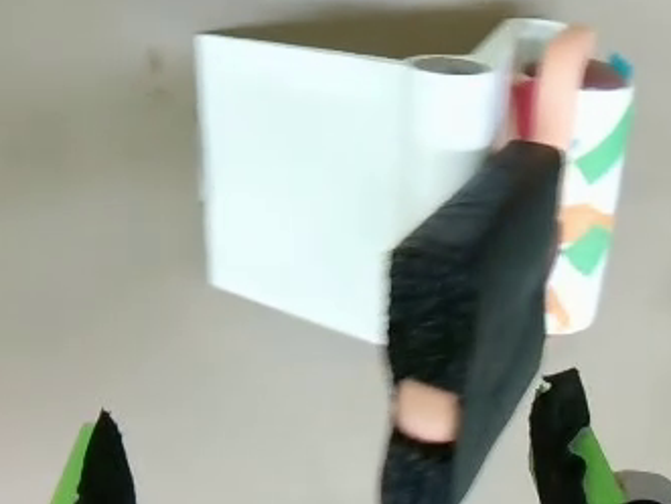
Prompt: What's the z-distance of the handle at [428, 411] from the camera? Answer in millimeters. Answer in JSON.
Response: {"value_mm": 161}

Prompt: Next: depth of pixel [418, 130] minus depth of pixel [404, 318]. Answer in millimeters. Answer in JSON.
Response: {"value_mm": 48}

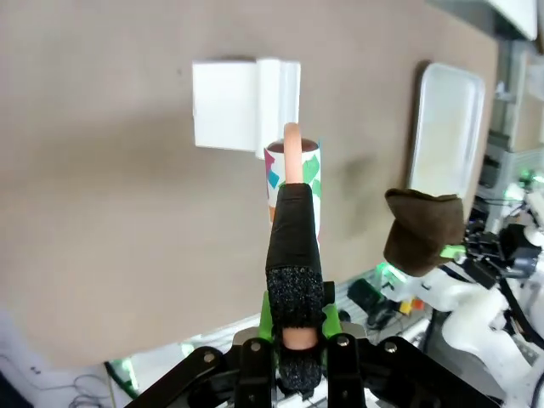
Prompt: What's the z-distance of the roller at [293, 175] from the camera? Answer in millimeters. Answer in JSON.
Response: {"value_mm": 197}

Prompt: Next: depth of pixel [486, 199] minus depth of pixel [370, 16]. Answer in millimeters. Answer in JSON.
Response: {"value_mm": 1266}

